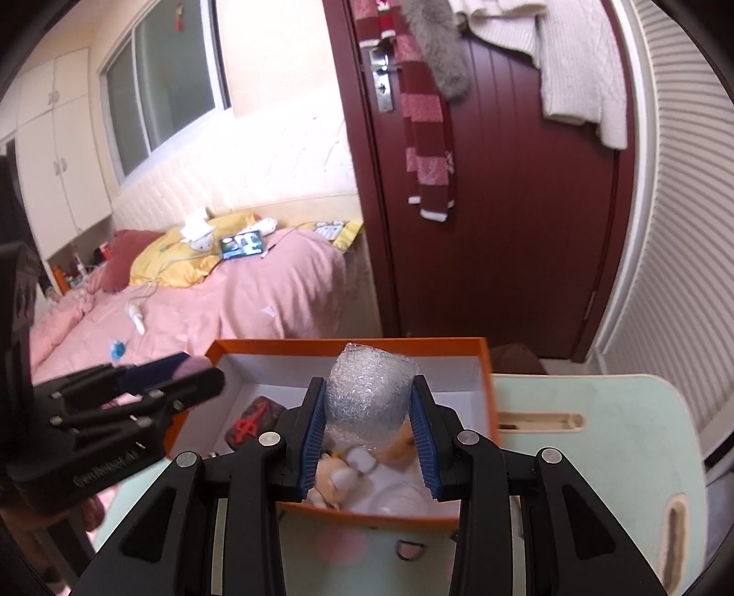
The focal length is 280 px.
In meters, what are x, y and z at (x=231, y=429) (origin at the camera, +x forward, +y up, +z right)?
(0.205, -0.100, -0.115)

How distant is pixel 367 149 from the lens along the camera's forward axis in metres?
0.67

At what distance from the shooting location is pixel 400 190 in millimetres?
727

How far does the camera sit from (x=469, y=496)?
0.173ft

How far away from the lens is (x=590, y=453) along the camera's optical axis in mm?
152

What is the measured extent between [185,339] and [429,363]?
1.756 feet

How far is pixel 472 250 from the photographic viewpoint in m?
0.76

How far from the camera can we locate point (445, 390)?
23.0cm

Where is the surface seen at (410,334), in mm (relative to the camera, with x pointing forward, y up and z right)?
(1047, -85, 165)

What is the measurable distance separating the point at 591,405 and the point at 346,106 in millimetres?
796

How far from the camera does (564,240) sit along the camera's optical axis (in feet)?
2.05

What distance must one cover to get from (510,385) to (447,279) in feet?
2.14

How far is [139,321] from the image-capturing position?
0.62 metres

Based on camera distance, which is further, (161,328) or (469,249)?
(469,249)

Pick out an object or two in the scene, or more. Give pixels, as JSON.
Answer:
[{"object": "pale green table", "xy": [597, 440]}]

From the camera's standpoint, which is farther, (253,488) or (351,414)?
(351,414)

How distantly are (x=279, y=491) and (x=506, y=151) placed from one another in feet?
2.51

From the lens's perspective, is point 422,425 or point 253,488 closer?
point 253,488
